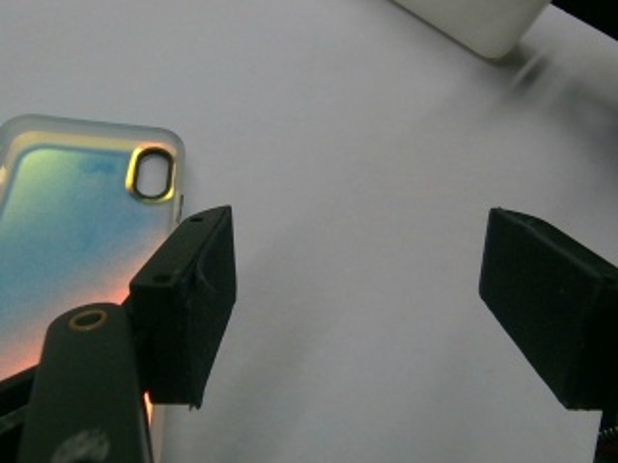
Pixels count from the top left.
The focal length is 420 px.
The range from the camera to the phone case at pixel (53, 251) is 6.2 inches.
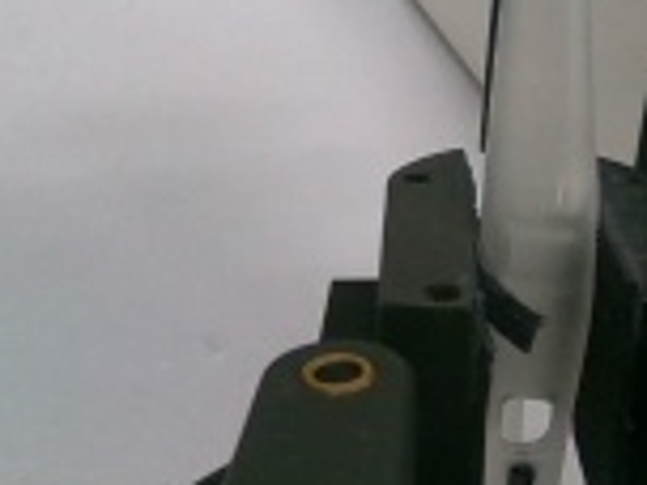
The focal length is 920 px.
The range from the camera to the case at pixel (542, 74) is 3.7 inches.
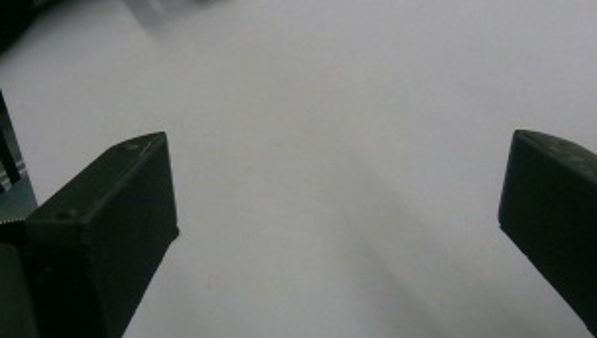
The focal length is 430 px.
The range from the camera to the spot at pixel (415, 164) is 7.6 inches.
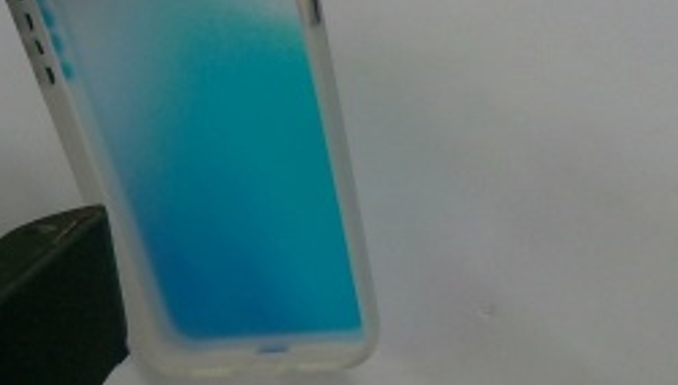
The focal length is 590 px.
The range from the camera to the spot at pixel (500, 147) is 10.5 inches.
